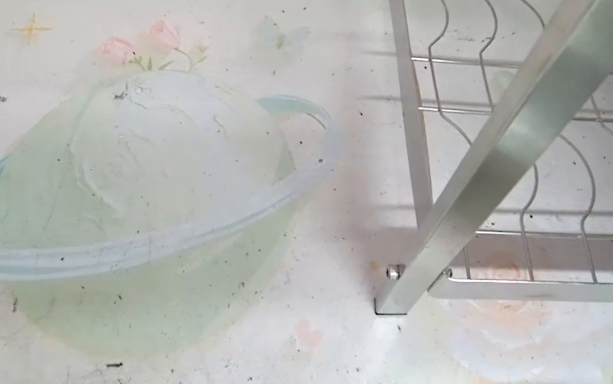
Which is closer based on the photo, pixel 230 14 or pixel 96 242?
pixel 96 242

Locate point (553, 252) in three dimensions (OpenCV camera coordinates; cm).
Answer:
(16.8, 3.7, 35.7)

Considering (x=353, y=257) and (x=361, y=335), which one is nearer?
(x=361, y=335)

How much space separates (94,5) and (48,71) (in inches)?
2.69

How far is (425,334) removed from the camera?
32.5 centimetres

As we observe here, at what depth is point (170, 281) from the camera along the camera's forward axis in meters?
0.324

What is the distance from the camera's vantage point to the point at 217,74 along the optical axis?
15.53 inches

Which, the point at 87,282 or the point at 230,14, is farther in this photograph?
the point at 230,14

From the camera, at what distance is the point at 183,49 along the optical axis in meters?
0.401

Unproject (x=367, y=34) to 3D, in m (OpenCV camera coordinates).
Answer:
(0.050, -0.125, 0.426)

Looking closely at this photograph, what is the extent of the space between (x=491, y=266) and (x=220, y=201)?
0.609 ft

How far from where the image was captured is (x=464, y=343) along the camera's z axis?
325 millimetres

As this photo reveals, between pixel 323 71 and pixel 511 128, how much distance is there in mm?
259

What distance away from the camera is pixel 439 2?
0.391 meters

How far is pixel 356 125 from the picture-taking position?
1.265 feet

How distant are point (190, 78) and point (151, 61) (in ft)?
0.111

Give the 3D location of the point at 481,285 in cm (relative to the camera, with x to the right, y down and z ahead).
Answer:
(10.7, 5.3, 32.4)

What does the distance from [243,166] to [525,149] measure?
22.5 cm

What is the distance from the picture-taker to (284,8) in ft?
1.411

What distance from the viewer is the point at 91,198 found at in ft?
1.122

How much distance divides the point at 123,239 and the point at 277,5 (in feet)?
0.726
